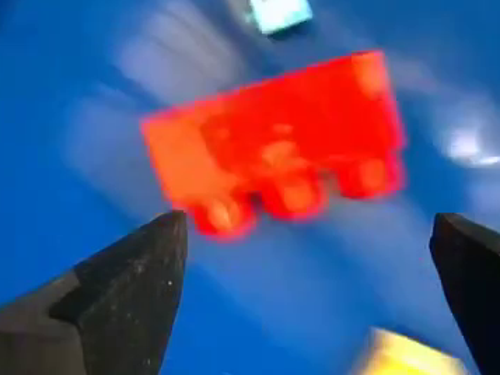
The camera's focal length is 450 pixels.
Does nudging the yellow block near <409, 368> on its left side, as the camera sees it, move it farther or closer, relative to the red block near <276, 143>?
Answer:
farther
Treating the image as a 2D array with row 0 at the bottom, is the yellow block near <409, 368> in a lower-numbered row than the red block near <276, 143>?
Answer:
yes
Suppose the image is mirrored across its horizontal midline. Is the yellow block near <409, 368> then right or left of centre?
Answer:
right
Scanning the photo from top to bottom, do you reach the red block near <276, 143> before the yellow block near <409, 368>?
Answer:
yes
